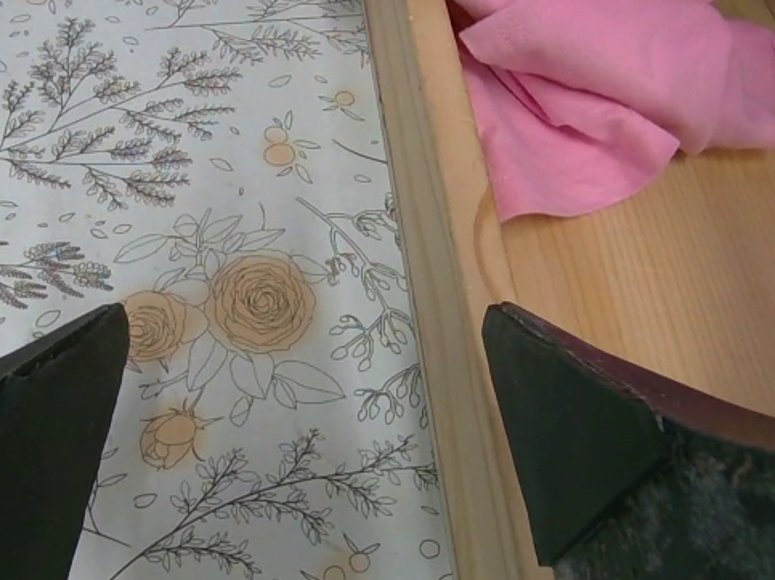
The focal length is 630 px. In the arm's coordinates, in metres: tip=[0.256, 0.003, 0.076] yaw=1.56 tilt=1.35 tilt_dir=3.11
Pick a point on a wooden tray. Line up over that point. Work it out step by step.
Wooden tray: at (690, 277)
Spot straight below the gripper: (285, 395)
Error right in the picture ≈ 0.161 m
Error up in the picture ≈ 0.051 m
Picture right, in the arm's axes = (cos(yaw), sin(yaw)) = (cos(1.56), sin(1.56)) = (0.011, 1.000)
Picture up, in the arm's axes = (-sin(yaw), cos(yaw)) = (-1.000, 0.011)
Move = error right × picture right + error up × picture up = 0.161 × (0.011, 1.000) + 0.051 × (-1.000, 0.011) = (-0.049, 0.162) m
New position = tip + move = (0.256, 0.003) + (-0.049, 0.162) = (0.207, 0.165) m
Distance to move = √((-0.049)² + 0.162²) = 0.169 m
Lined up to begin with (within 0.02 m)? 0.169 ≥ 0.02, so no
